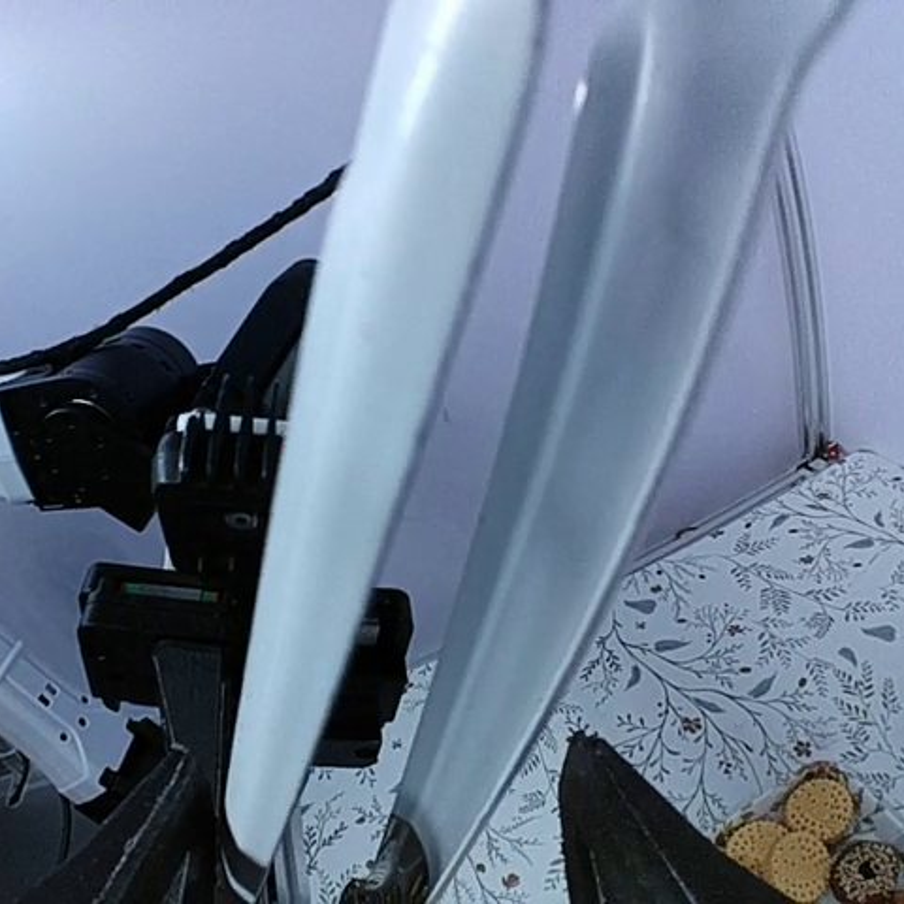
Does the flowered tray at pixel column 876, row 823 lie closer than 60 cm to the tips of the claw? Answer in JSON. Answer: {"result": true}
